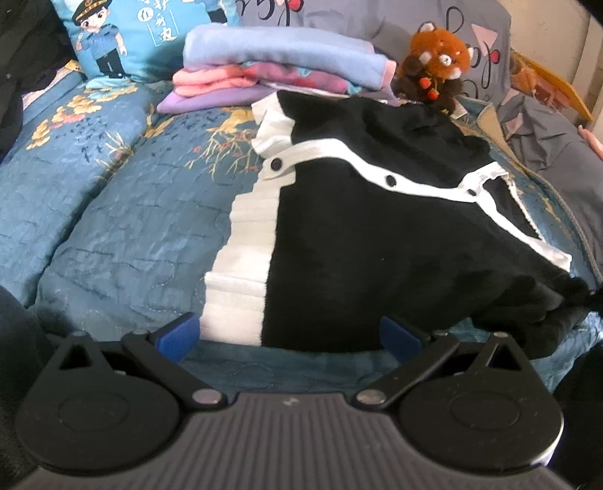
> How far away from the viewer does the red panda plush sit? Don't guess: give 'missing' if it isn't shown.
44.9 cm
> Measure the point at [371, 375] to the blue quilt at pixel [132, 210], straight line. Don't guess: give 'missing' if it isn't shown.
23.3 cm
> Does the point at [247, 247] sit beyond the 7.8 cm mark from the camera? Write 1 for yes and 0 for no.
1
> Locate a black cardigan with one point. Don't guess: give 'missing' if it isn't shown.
[377, 234]
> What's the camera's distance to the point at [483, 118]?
60.2 cm
